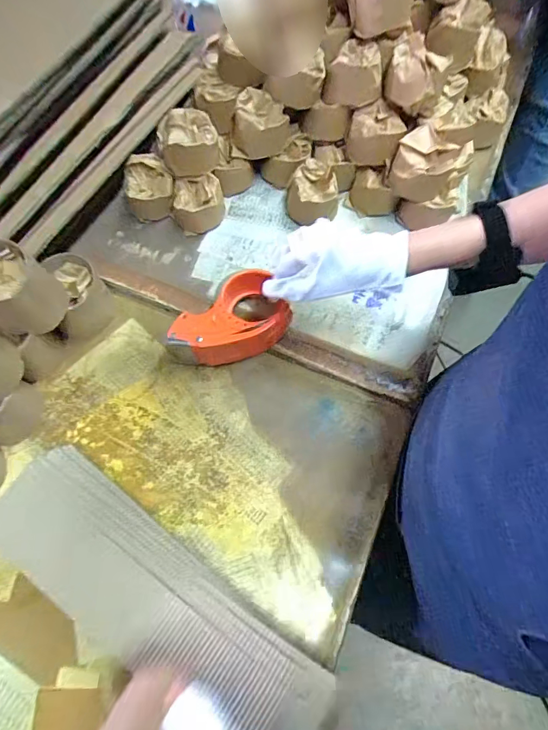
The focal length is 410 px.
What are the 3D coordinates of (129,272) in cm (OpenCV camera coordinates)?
(-20.7, -13.3, 58.3)

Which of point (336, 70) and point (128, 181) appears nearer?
point (336, 70)

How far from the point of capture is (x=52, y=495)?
41.4 cm

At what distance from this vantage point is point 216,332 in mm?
483

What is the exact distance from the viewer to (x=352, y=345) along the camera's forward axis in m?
0.540

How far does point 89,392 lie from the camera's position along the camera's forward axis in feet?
1.688

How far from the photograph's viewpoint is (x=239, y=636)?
37.4 cm

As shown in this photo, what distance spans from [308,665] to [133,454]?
284mm

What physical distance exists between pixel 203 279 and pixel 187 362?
0.128m

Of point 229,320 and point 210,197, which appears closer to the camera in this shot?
point 229,320

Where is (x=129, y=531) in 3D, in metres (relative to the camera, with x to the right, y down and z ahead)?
(-0.148, 0.171, 0.415)

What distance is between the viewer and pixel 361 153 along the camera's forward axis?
577mm

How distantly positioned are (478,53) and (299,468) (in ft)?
2.133

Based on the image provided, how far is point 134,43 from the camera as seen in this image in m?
0.597

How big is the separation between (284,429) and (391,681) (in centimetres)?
104.0

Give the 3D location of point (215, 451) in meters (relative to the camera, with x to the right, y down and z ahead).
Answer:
(-0.070, 0.104, 0.485)

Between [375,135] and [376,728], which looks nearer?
[375,135]

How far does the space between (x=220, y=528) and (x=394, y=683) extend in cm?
102.4

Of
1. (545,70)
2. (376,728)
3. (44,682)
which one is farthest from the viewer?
(376,728)

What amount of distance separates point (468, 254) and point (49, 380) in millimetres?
515

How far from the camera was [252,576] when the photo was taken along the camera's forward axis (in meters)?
0.437

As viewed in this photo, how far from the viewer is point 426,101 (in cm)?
54.1

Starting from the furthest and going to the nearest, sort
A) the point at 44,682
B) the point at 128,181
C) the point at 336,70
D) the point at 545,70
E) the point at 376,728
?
the point at 376,728 → the point at 545,70 → the point at 128,181 → the point at 336,70 → the point at 44,682
